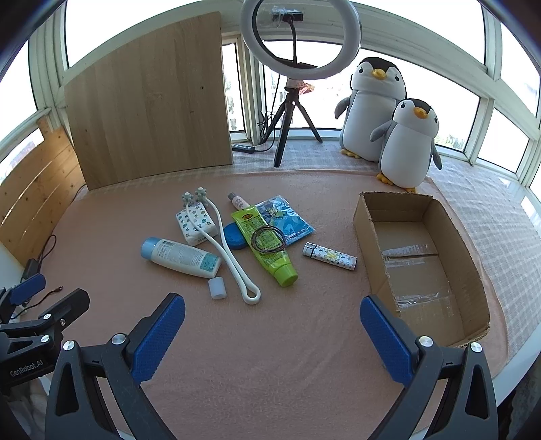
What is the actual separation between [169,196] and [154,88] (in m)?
0.285

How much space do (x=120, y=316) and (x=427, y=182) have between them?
0.734m

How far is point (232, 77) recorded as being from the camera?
1.486 feet

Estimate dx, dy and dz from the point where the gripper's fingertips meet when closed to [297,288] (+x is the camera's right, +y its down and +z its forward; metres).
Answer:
(0.034, 0.037, 0.150)

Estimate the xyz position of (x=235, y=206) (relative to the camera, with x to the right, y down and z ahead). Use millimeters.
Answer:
(-69, -53, 393)

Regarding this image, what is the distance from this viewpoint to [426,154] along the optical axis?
1.072ft

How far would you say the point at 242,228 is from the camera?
0.326m

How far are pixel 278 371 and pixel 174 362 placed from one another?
5.28 inches

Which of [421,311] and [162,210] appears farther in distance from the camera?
[162,210]

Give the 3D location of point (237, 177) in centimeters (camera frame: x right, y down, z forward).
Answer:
(-7.8, -13.0, 45.8)

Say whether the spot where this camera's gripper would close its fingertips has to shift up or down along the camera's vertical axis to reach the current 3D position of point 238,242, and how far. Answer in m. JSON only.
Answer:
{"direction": "up", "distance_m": 0.025}

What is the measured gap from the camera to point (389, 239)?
317mm

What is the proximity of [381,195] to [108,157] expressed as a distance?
0.712m

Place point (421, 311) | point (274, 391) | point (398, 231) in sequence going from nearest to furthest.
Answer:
point (274, 391), point (421, 311), point (398, 231)

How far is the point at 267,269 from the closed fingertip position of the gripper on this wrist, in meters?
0.157

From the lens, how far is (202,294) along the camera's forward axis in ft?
0.916

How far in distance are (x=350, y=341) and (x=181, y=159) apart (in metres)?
0.537

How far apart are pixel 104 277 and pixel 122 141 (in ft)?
1.252

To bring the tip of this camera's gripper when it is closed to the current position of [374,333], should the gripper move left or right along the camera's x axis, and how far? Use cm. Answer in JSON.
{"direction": "right", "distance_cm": 4.8}

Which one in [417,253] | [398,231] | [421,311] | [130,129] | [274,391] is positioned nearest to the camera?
[274,391]

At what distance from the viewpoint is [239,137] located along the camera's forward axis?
578 millimetres

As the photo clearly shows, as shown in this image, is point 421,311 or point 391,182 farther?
point 391,182

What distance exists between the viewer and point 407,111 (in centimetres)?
29.5

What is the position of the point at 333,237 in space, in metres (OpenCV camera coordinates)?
(0.102, 0.003, 0.334)

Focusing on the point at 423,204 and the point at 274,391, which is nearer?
the point at 274,391

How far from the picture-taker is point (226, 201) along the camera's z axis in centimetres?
40.6

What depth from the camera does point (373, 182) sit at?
42.8 cm
